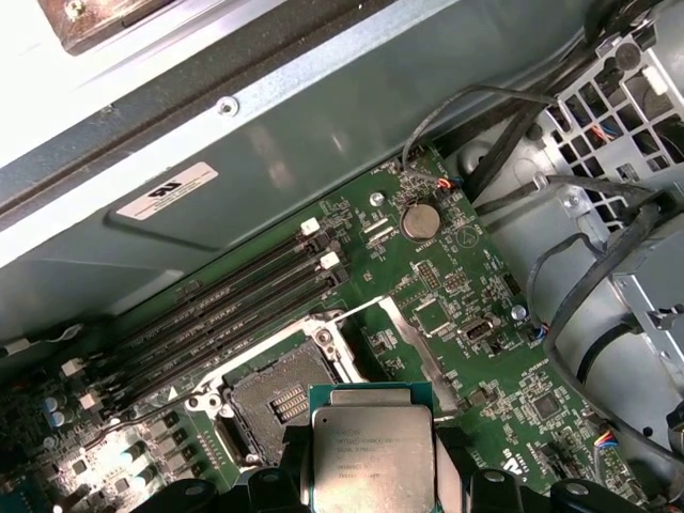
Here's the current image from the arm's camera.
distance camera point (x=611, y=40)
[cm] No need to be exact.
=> 18 centimeters
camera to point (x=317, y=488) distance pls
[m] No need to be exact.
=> 0.14 meters
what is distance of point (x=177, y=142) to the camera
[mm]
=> 91 millimeters
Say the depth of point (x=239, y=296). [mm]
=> 237 millimeters
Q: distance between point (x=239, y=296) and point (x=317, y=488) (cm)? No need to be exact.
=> 12 centimeters
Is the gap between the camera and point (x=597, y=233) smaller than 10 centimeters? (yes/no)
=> no
